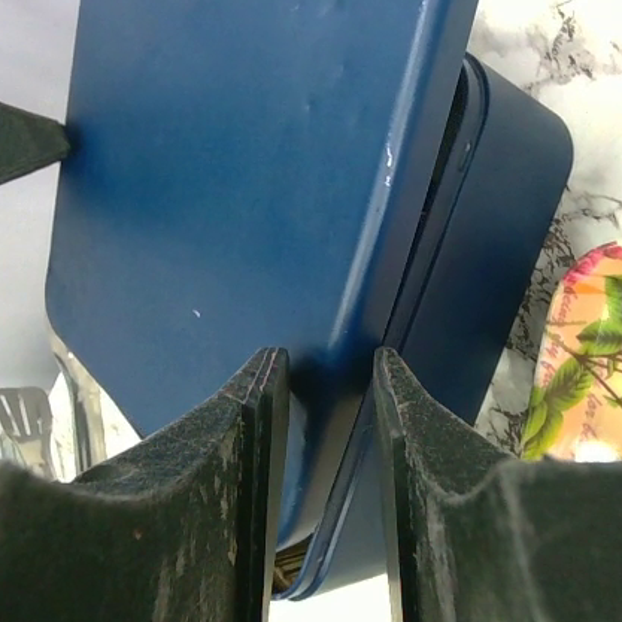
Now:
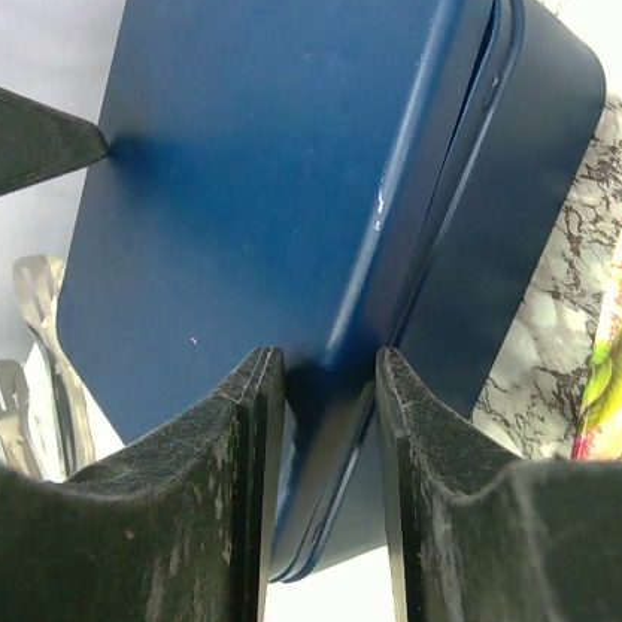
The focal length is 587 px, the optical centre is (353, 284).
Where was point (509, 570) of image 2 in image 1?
on the gripper
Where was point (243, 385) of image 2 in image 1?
on the gripper
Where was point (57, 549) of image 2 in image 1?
on the gripper
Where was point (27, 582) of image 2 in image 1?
on the gripper
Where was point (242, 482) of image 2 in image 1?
on the gripper
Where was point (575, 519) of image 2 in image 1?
on the gripper
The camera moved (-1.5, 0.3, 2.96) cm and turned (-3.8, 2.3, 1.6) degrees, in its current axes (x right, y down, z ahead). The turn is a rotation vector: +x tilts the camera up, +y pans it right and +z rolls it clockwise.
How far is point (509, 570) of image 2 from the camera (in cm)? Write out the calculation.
Match in image 1: it moves with the camera, so can't triangulate
Depth by eye: about 3.4 cm
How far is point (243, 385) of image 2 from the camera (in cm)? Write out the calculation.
Match in image 1: it moves with the camera, so can't triangulate
Depth by eye: about 11.3 cm
